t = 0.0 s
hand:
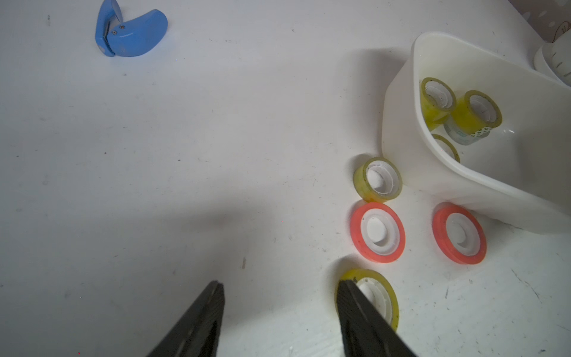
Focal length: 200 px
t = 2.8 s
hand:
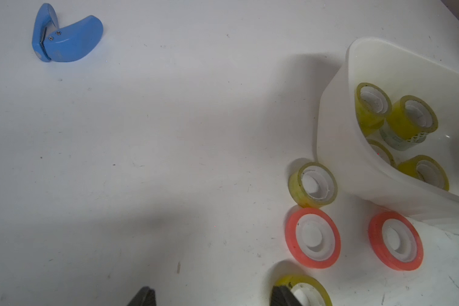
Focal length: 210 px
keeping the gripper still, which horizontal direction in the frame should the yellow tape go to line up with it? left
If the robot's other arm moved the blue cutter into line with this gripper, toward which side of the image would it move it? right
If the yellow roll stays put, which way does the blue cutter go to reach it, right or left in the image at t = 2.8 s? right
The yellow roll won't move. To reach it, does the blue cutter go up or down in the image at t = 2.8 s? down
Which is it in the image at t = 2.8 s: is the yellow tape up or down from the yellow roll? up
